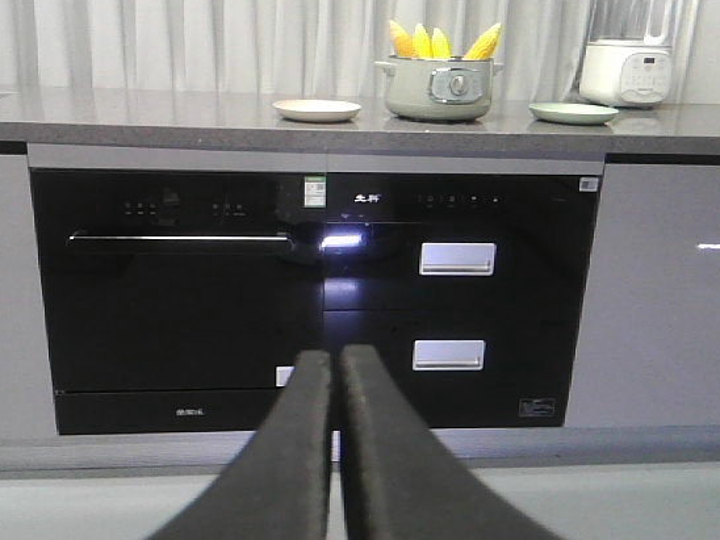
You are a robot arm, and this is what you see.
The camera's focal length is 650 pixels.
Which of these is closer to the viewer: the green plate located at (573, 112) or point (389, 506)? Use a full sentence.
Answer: Of point (389, 506) and the green plate located at (573, 112), the one nearer the lens is point (389, 506).
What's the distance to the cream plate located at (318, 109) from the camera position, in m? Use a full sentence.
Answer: The distance between the lens and the cream plate located at (318, 109) is 1.46 metres.
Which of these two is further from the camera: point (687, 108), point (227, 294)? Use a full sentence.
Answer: From the camera's viewpoint, the farther of point (687, 108) and point (227, 294) is point (687, 108).
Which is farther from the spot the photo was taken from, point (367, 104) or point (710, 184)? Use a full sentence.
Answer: In terms of distance to the camera, between point (367, 104) and point (710, 184) the larger belongs to point (367, 104).
